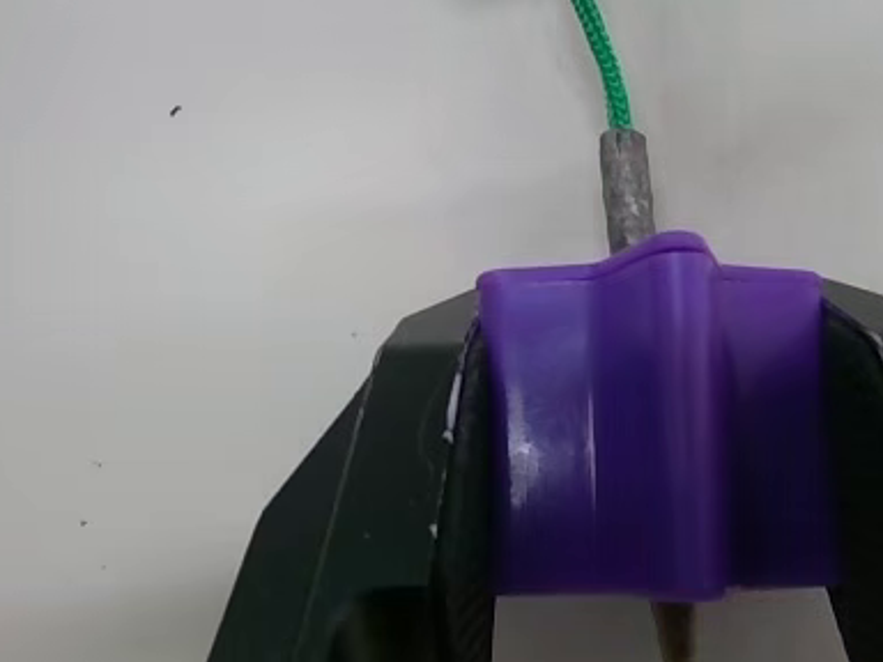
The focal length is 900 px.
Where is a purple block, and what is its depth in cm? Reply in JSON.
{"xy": [656, 373], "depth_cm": 7.8}
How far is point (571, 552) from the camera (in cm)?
7.9
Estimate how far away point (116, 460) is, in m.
0.105
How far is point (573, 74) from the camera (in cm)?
11.9
